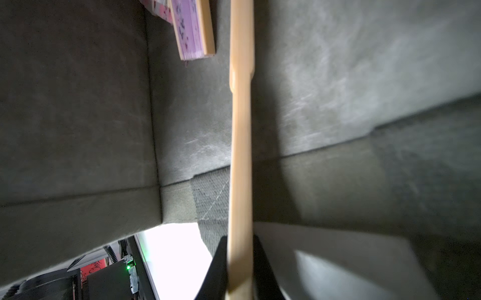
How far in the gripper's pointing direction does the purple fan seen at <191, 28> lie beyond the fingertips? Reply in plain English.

It's 5.8 cm.

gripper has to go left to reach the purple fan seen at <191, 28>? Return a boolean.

true

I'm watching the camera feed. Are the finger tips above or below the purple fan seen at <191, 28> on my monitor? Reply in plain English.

The finger tips appear below the purple fan seen at <191, 28> in the picture.

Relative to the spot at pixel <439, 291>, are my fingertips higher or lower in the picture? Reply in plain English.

The fingertips are higher in the picture.

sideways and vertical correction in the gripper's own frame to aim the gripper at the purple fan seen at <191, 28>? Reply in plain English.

You'd move 3.0 cm left and 10.3 cm up.

